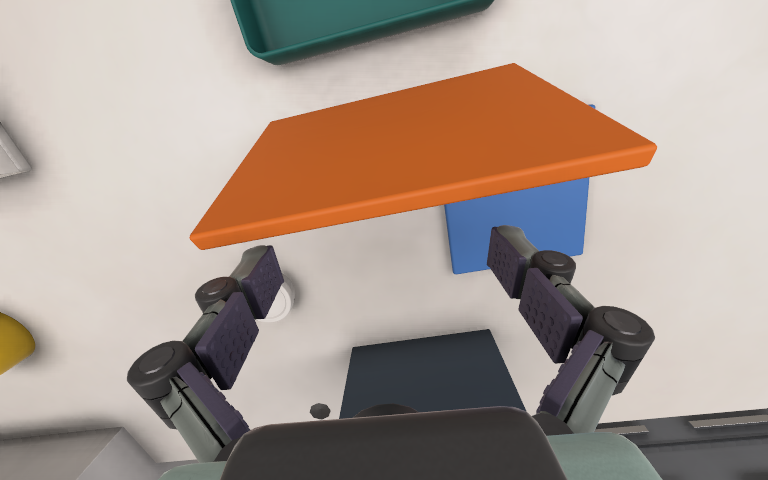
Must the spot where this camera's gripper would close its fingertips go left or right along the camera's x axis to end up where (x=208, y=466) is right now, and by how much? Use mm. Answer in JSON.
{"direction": "left", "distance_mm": 28}

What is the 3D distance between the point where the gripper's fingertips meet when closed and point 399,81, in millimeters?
164

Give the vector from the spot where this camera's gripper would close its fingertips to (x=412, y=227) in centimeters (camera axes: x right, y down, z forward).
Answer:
(2.9, -2.0, 13.9)

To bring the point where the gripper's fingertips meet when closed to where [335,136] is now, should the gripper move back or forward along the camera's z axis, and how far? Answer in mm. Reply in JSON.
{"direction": "forward", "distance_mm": 18}

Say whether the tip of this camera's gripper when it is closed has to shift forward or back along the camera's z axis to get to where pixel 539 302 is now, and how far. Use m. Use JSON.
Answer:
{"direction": "back", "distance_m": 0.042}

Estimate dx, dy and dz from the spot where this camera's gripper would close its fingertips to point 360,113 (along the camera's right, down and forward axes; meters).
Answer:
(-0.015, -0.089, 0.037)

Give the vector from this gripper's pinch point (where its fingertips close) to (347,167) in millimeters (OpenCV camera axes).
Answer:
(-17, -41, -12)

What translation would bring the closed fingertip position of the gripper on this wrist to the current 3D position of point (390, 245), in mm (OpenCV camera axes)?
(7, -1, 148)

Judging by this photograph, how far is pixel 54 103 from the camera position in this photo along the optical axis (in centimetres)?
24.4

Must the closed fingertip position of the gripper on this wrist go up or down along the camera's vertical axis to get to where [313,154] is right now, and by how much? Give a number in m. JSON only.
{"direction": "up", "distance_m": 0.053}

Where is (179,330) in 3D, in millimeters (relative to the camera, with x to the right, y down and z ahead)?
(-258, 114, 347)

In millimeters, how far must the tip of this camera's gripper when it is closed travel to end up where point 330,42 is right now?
161

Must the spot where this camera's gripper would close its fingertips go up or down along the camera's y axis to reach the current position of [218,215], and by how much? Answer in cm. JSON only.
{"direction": "up", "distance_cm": 1.8}

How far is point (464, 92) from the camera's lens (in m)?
0.165

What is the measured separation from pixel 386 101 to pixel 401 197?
11.1 centimetres

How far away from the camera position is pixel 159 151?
0.258 m

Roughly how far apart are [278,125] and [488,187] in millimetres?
160

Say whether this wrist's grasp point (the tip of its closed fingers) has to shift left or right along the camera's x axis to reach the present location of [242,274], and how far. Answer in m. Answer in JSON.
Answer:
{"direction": "left", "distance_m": 0.058}

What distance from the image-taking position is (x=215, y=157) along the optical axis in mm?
258

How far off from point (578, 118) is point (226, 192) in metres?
0.164
